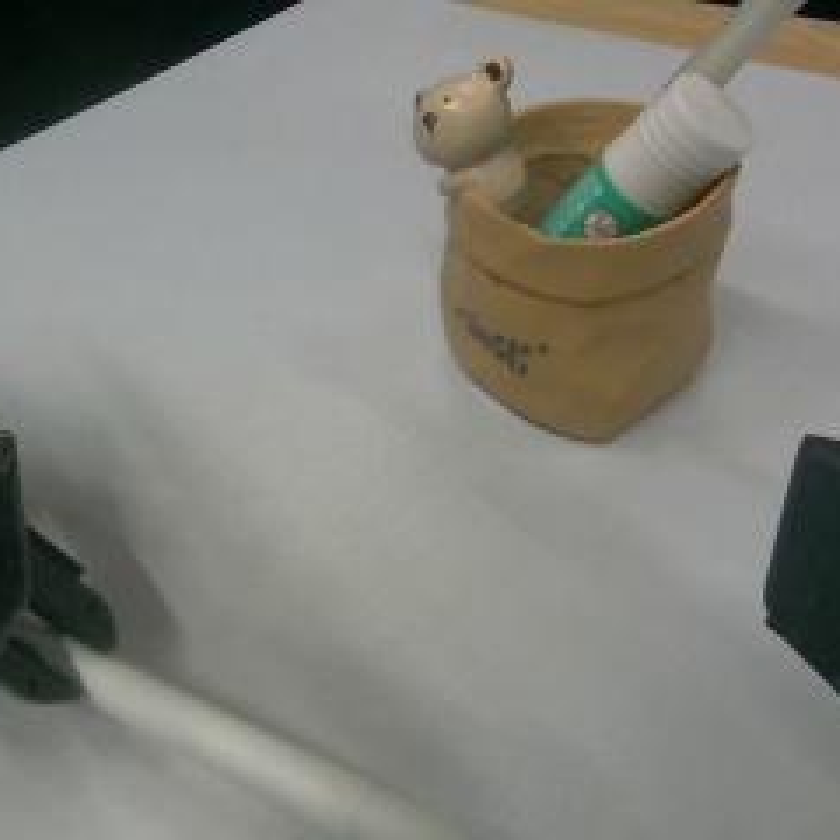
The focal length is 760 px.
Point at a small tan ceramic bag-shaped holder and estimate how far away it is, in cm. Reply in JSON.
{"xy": [572, 313], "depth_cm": 20.3}
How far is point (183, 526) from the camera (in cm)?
25.2
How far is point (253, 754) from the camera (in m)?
0.17
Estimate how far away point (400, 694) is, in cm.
19.7
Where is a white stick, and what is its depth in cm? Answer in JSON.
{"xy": [316, 789], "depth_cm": 15.9}
